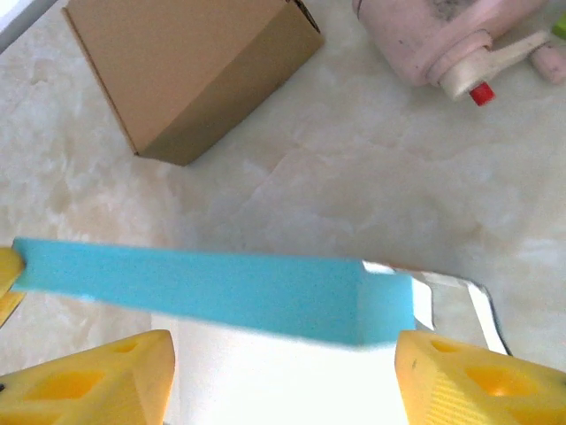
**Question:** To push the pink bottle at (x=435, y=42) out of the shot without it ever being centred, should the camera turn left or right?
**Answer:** Left.

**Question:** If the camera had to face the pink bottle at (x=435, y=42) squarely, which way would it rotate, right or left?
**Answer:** Right.

